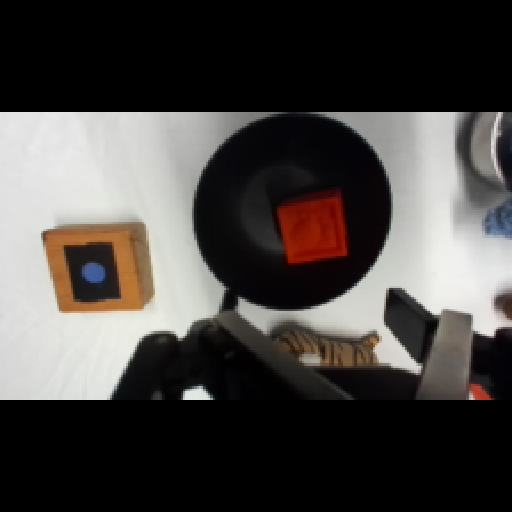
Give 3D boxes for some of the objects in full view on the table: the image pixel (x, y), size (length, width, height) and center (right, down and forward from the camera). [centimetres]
1. wooden block: [92, 268]; [9.4, 8.9, 3.8]; [-16.4, 1.0, 30.1] cm
2. black bowl: [275, 158]; [17.3, 17.0, 6.3]; [3.2, -4.1, 27.8] cm

